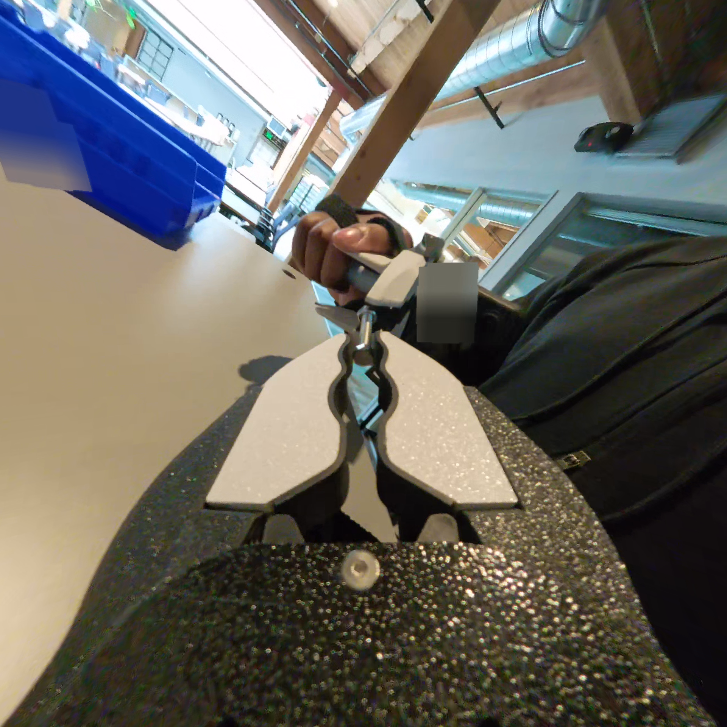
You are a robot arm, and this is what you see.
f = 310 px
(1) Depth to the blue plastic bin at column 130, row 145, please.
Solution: around 325 mm
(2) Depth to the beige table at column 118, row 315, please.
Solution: around 228 mm
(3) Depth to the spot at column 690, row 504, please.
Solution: around 181 mm
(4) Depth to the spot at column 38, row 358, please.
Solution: around 163 mm
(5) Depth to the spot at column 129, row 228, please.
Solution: around 347 mm
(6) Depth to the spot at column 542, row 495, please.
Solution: around 66 mm
